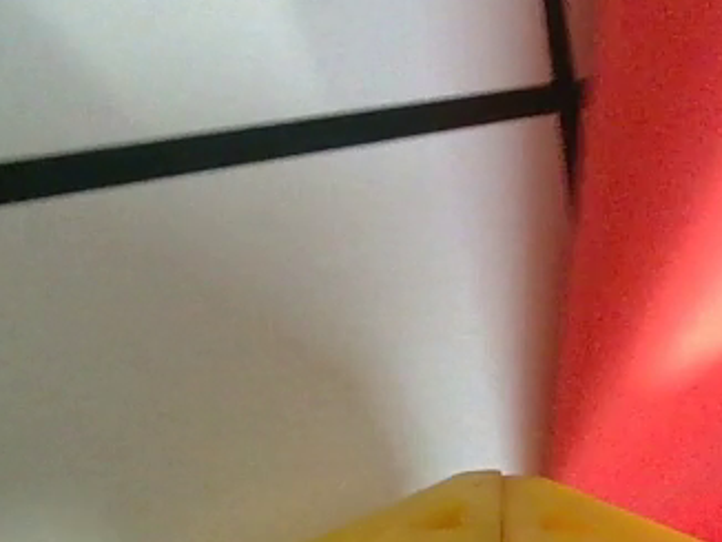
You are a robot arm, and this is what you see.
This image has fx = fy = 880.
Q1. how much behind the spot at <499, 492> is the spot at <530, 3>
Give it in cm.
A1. Approx. 2.1 centimeters

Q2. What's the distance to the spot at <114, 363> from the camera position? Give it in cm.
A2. Approx. 8.9 centimeters

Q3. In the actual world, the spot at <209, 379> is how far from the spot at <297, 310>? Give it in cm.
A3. Approx. 1.1 centimeters

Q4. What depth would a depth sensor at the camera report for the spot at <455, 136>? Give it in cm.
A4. Approx. 10.4 centimeters

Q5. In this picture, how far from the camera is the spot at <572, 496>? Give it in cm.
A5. Approx. 8.5 centimeters

